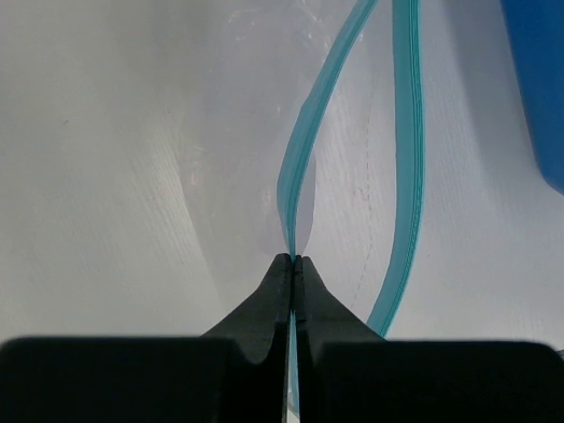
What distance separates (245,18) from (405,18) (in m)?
0.105

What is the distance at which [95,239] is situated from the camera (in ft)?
1.016

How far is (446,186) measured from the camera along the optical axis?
30.7 centimetres

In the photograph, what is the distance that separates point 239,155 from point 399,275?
0.154m

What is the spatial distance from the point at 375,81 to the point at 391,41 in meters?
0.028

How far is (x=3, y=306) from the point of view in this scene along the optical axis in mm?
322

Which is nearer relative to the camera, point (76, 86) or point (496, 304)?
point (76, 86)

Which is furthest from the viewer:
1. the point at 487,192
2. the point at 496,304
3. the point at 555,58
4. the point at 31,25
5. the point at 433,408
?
the point at 496,304

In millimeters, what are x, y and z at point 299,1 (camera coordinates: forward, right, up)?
(268, 12, 135)

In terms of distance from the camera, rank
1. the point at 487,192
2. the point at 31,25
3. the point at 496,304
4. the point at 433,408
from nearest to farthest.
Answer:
1. the point at 433,408
2. the point at 31,25
3. the point at 487,192
4. the point at 496,304

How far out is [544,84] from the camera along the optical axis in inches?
9.74

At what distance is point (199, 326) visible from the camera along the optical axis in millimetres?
333

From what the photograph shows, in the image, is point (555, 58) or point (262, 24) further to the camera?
point (262, 24)

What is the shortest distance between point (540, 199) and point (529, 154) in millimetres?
38

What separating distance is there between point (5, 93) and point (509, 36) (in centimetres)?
33.6

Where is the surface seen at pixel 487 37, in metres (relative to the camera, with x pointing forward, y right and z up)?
(0.278, 0.140, 0.119)

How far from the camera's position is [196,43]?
0.899ft

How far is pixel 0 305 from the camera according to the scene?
0.322 meters

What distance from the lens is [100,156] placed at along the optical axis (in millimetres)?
293

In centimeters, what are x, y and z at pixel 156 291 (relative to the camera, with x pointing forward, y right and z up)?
(32.3, -9.5, -6.1)

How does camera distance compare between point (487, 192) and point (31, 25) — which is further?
point (487, 192)

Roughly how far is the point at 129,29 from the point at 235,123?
0.088 m

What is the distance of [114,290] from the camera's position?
0.322m
